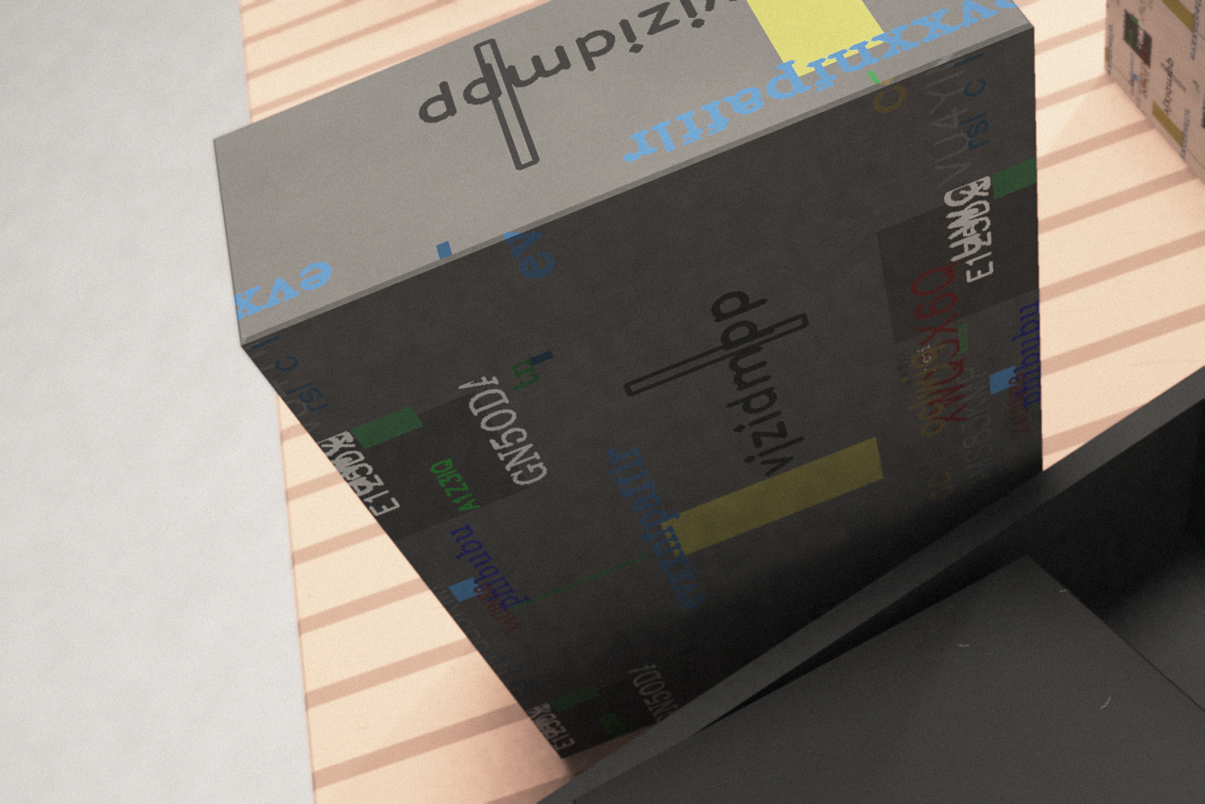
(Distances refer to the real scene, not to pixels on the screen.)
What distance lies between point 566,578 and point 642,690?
0.075 m

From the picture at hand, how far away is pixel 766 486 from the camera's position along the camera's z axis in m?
0.352

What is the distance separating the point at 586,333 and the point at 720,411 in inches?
1.90

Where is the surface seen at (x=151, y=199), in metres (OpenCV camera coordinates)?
(-0.684, -0.308, 2.068)

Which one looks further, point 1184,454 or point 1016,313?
point 1184,454

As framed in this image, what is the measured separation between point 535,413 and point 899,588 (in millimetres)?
117

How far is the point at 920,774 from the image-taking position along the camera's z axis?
314 mm

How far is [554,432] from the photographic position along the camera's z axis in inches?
12.29

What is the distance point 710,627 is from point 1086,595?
11.9cm

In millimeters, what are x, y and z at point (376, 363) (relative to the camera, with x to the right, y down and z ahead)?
(-46, -8, 280)

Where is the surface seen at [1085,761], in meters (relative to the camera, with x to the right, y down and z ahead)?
(0.107, 0.079, 0.302)

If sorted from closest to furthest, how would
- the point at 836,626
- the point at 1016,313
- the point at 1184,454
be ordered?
the point at 1016,313 < the point at 836,626 < the point at 1184,454

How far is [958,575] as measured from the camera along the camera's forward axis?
0.366 meters

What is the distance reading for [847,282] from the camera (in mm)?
300

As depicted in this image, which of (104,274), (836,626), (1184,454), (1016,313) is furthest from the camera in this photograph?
(104,274)

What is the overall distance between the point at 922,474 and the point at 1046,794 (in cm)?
9.6

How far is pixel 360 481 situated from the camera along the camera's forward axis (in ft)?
1.006

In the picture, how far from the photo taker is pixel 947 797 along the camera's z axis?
0.306 meters

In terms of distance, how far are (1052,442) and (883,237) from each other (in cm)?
19.5

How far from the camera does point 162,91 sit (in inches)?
87.58

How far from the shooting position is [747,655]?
1.373 ft
